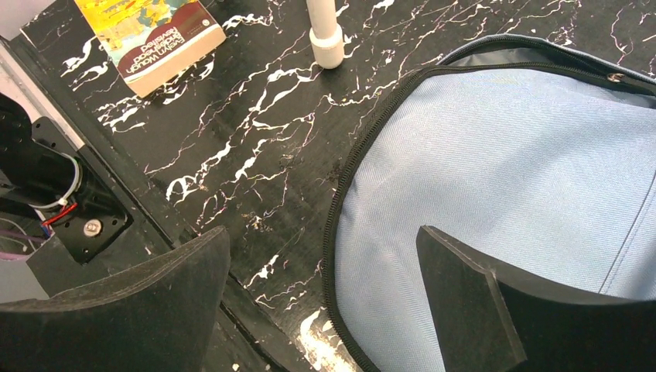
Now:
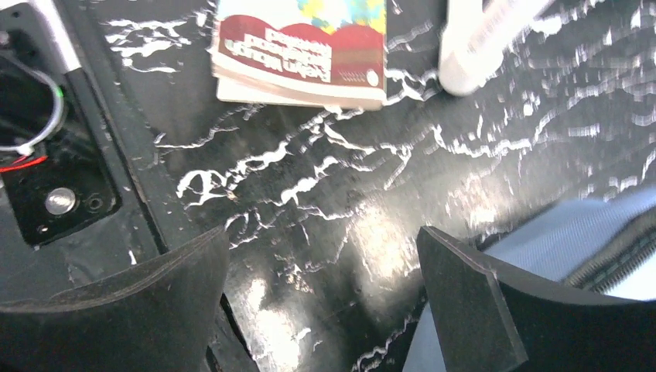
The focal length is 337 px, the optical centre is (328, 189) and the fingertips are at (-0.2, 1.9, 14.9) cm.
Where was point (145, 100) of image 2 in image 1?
[131, 148]
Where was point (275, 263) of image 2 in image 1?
[242, 220]
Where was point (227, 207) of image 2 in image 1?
[201, 195]
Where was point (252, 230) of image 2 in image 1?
[222, 204]
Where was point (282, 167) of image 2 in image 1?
[231, 156]
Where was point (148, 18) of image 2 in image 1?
[121, 98]
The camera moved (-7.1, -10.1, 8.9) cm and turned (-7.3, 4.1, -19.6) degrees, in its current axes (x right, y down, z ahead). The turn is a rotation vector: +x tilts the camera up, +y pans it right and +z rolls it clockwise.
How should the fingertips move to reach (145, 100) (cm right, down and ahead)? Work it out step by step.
In image 1: (131, 148)
Lens distortion: small
Without the rotation = (131, 148) rotated by (7.3, -4.1, 19.6) degrees = (125, 27)
Disparity in y = 27 - 100 = -73 px
Pixels from centre = 27 - 189 = -162 px
Depth = (focal length * move down - pixels from centre * move ahead) / disparity = (337 * (-10.1) - (-162) * 8.9) / (-73) = (-3403.7 - (-1441.8)) / (-73) = -1961.9 / (-73) = 26.9 cm
Right of the camera ~ -14.9 cm
Down from the camera ~ -7.2 cm
Offset = (right, down, depth) - fingertips = (-14.9, -7.2, 26.9) - (-0.2, 1.9, 14.9) = (-14.7, -9.1, 12.0) cm
Would closing now pinch that exact spot? no
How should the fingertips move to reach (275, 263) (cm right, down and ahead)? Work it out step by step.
In image 1: (242, 220)
Lens distortion: small
Without the rotation = (242, 220) rotated by (7.3, -4.1, 19.6) degrees = (218, 142)
Disparity in y = 142 - 263 = -121 px
Pixels from centre = 142 - 189 = -47 px
Depth = (focal length * move down - pixels from centre * move ahead) / disparity = (337 * (-10.1) - (-47) * 8.9) / (-121) = (-3403.7 - (-418.3)) / (-121) = -2985.4 / (-121) = 24.7 cm
Right of the camera = (x - centre x) * depth / focal length = (275 - 328) * 24.7 / 337 = -3.9 cm
Down from the camera = (y - centre y) * depth / focal length = (263 - 189) * 24.7 / 337 = 5.4 cm
Offset = (right, down, depth) - fingertips = (-3.9, 5.4, 24.7) - (-0.2, 1.9, 14.9) = (-3.7, 3.5, 9.8) cm
Would closing now pinch that exact spot? no
